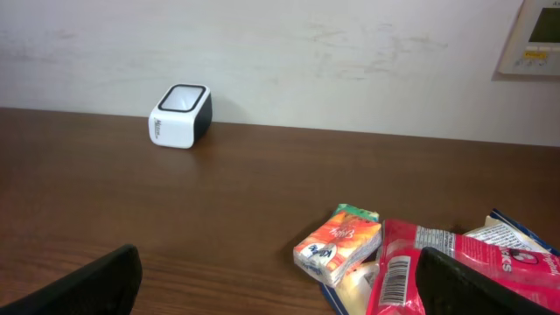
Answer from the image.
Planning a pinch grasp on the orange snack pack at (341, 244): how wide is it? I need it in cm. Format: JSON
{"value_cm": 5.1}
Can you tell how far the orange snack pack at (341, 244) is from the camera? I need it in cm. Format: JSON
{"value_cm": 26.0}
